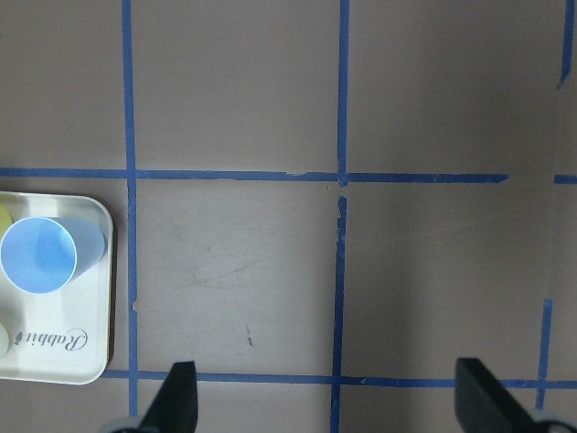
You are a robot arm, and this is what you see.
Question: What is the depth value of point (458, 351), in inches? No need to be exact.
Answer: roughly 19 inches

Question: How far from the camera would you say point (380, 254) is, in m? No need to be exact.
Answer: roughly 0.48 metres

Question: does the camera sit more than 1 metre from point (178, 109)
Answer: nope

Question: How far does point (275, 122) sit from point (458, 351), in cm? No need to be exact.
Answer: roughly 34 centimetres

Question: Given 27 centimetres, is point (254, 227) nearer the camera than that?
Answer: nope

